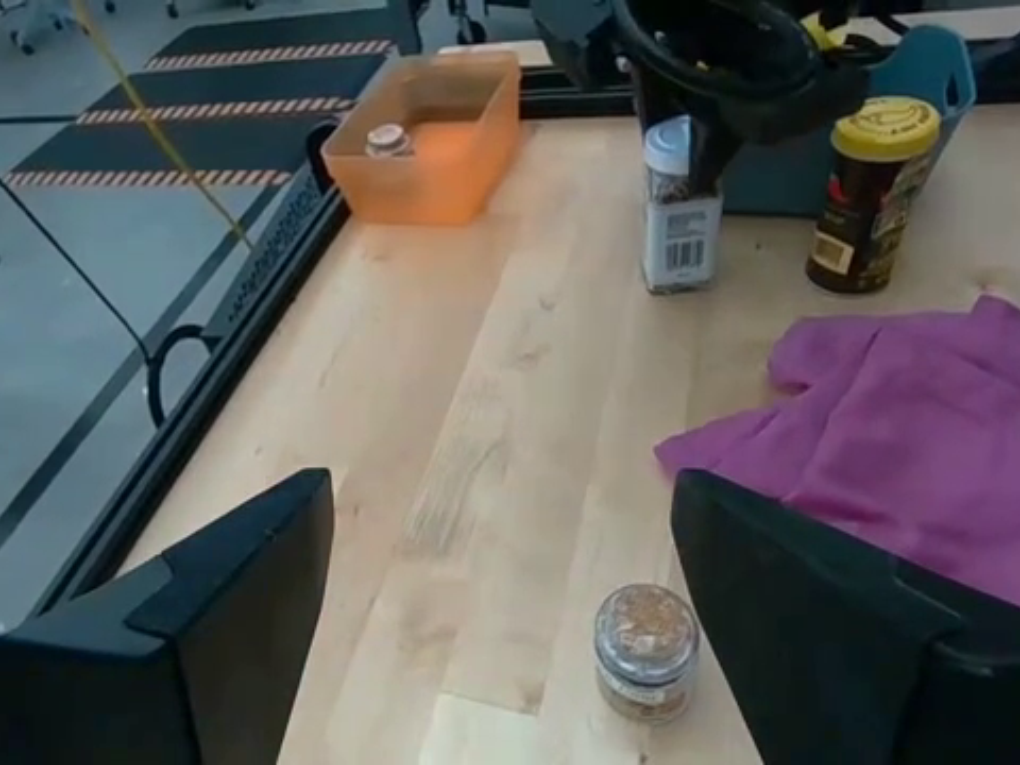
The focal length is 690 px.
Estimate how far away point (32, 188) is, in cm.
283.4
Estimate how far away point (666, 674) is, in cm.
25.7
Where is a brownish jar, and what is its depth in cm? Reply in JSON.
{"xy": [647, 647], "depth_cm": 25.8}
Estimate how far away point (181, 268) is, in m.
2.175
